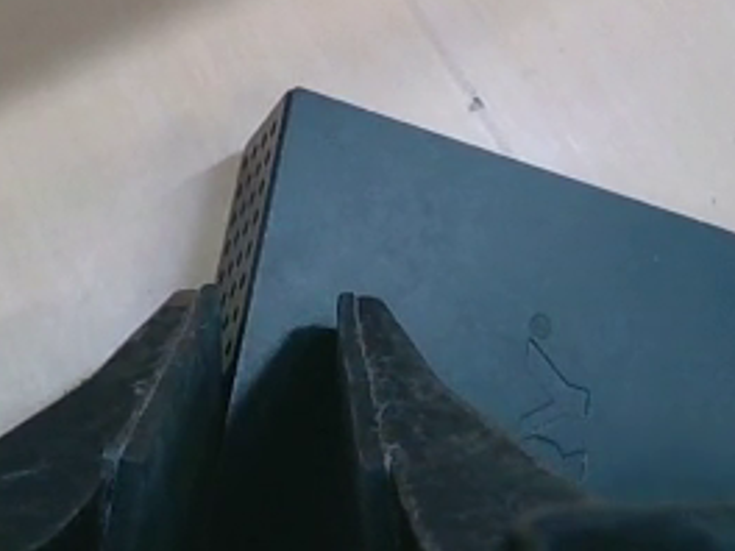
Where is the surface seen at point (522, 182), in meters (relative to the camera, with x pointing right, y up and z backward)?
(0.024, 0.015, -0.173)

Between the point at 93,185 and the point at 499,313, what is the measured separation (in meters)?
0.066

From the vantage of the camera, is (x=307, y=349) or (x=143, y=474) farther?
(x=307, y=349)

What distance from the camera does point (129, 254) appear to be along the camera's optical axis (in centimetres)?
16.9

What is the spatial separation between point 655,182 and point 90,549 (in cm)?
16.5

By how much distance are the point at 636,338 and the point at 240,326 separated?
0.063 m

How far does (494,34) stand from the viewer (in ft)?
0.687

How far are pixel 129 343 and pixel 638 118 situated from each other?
0.131 metres

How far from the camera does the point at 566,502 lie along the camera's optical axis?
79mm

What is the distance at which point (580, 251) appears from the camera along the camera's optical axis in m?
0.174

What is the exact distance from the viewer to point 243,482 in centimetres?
14.6

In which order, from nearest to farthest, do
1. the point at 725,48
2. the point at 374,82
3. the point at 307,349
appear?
the point at 307,349
the point at 374,82
the point at 725,48

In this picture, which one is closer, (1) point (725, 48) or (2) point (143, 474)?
(2) point (143, 474)

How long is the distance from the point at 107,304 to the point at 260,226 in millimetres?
28

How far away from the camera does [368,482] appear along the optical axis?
0.279 feet

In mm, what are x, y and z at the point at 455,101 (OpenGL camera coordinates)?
(16, 32, -201)

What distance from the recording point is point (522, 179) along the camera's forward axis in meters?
0.173

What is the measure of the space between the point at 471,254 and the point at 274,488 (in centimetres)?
4.7

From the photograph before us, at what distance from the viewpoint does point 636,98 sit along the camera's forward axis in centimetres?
21.9

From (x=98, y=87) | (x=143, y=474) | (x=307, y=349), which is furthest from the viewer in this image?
(x=98, y=87)

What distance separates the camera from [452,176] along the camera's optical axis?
169 mm

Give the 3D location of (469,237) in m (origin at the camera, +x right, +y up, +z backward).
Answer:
(0.015, 0.006, -0.167)

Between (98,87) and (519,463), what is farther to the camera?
(98,87)
